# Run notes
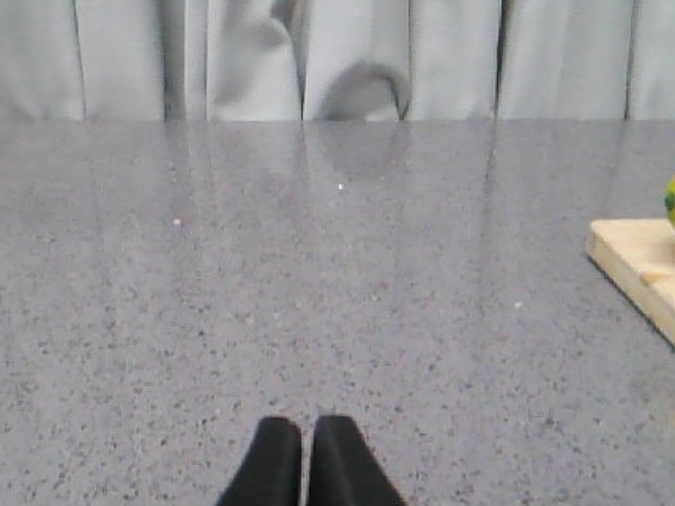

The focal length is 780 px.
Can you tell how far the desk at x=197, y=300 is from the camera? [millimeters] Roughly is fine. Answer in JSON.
{"result_mm": 372}
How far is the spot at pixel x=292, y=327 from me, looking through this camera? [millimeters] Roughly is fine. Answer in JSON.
{"result_mm": 347}
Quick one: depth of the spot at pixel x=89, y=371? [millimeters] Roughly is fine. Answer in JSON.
{"result_mm": 311}
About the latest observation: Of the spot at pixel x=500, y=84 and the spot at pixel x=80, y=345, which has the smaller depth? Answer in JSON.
{"result": "spot at pixel x=80, y=345"}
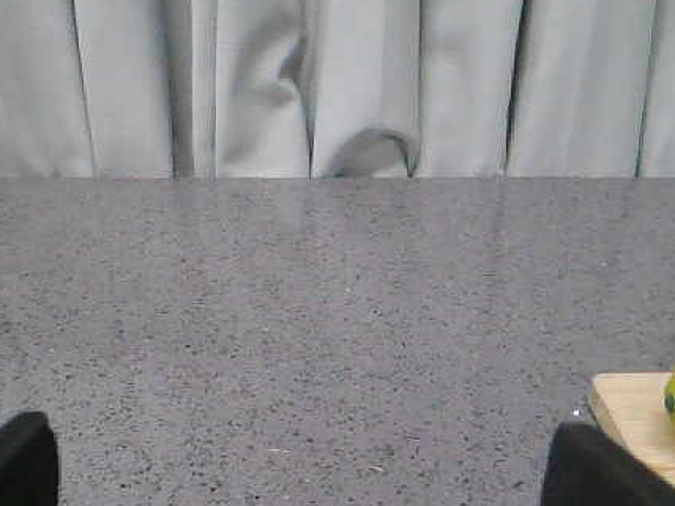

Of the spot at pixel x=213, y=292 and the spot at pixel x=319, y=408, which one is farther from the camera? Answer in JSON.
{"result": "spot at pixel x=213, y=292"}
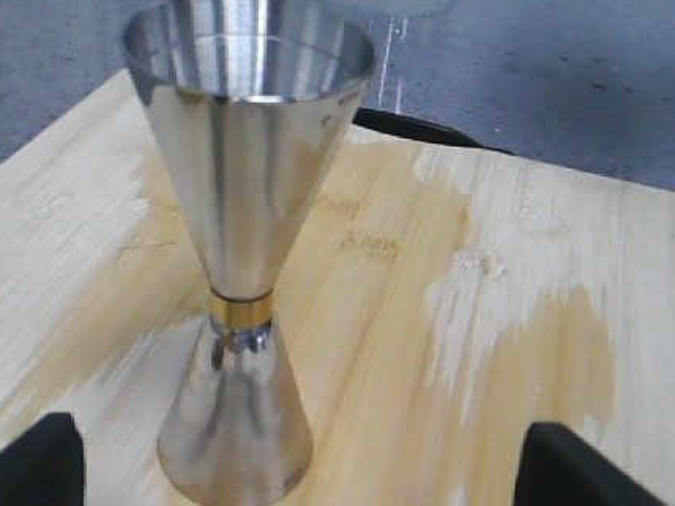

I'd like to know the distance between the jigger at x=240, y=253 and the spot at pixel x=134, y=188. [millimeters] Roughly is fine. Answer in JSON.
{"result_mm": 160}
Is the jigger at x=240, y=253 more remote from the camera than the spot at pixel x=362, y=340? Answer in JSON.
{"result": false}
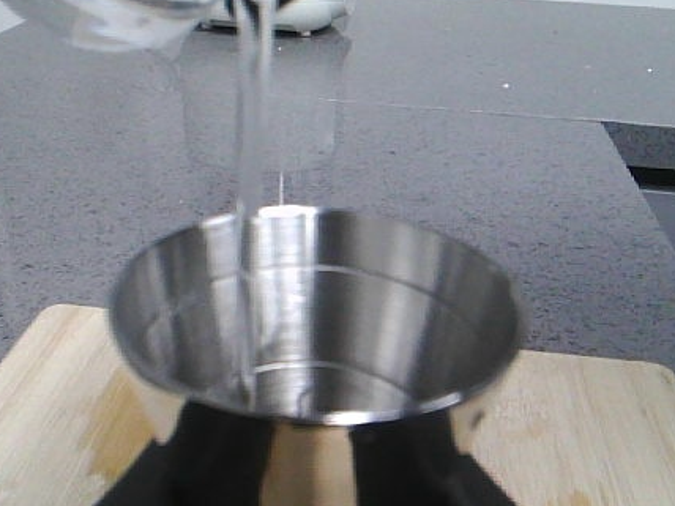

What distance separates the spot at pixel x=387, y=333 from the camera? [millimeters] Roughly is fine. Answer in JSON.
{"result_mm": 112}
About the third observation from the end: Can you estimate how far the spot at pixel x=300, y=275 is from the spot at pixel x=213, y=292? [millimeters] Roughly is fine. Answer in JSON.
{"result_mm": 65}
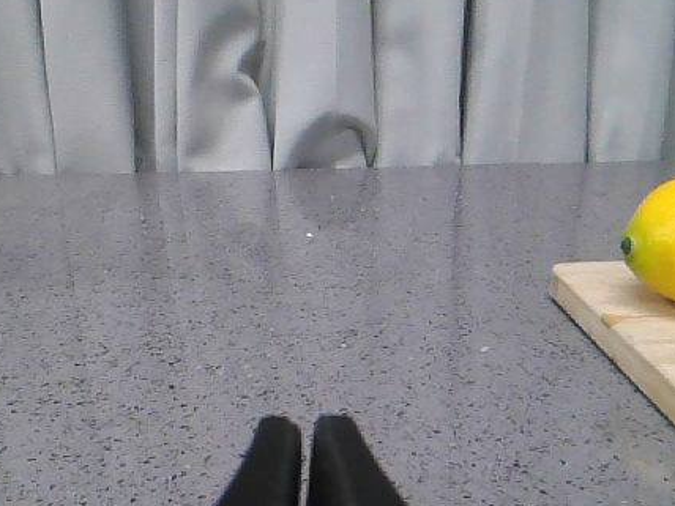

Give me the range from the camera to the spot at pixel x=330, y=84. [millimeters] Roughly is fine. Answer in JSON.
{"result_mm": 700}
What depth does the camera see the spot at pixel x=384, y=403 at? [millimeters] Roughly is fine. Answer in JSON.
{"result_mm": 329}
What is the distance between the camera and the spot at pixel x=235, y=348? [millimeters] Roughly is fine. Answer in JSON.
{"result_mm": 377}
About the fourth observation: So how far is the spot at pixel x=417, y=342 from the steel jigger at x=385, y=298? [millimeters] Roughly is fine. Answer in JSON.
{"result_mm": 8}
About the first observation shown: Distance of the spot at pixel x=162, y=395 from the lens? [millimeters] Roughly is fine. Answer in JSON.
{"result_mm": 296}
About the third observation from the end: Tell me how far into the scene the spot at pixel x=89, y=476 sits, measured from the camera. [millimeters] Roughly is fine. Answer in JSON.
{"result_mm": 194}
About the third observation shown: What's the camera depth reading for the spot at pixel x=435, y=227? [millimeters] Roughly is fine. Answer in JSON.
{"result_mm": 302}
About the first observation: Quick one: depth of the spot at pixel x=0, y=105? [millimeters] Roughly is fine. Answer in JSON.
{"result_mm": 702}
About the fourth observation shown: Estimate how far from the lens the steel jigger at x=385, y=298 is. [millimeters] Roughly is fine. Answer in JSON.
{"result_mm": 110}
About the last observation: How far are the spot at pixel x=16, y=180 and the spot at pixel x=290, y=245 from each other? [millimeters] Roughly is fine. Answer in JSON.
{"result_mm": 314}
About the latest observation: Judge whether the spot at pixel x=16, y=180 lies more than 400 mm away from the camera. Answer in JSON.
{"result": true}
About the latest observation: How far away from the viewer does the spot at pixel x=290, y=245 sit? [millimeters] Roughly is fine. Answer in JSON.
{"result_mm": 527}
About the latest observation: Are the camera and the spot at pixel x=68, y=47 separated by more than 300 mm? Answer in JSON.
{"result": true}
